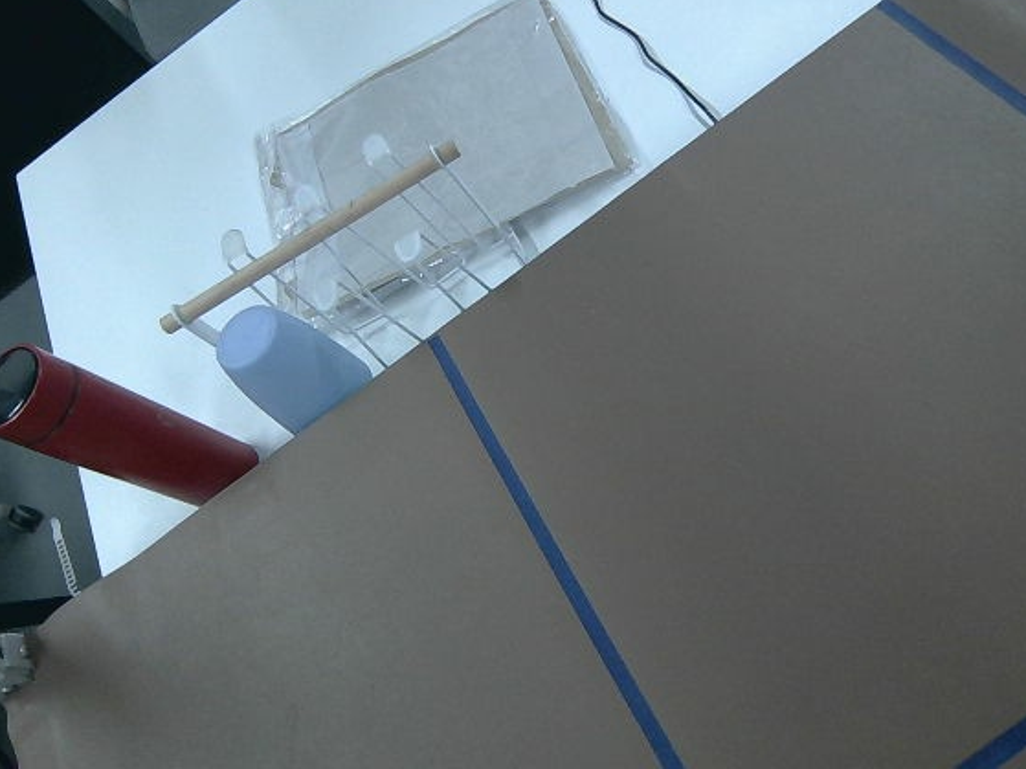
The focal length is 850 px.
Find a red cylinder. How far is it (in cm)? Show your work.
Location: (55, 410)
Opposite edges: (104, 472), (132, 392)
Size in the image = √((132 − 104)² + (472 − 392)²) = 85 px
Real size ≈ 5.9 cm
Depth = focal length × real size ÷ size in the image = 850 × 5.9 ÷ 85 = 59.0 cm
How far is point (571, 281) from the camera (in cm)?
60.0
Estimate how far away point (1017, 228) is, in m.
0.507
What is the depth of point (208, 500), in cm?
62.8
